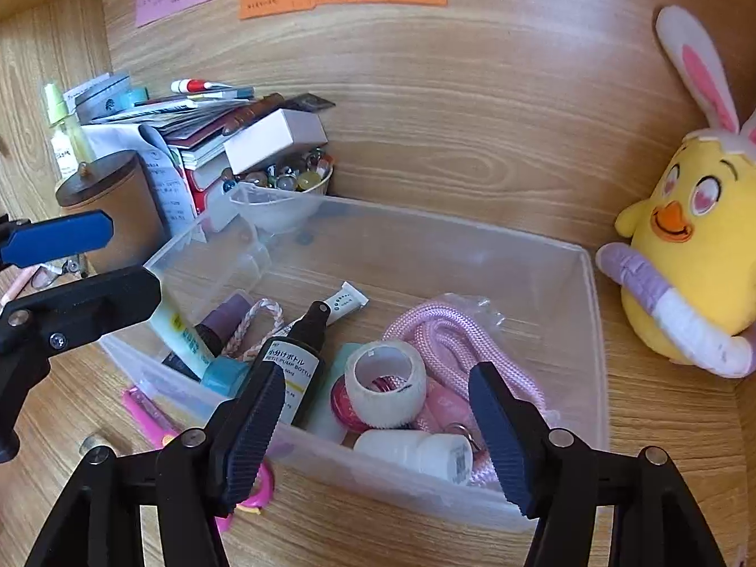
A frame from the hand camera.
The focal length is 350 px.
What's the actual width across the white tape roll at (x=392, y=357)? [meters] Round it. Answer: Just about 0.04 m.
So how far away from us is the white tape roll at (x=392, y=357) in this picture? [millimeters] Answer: Estimated at 163 mm.
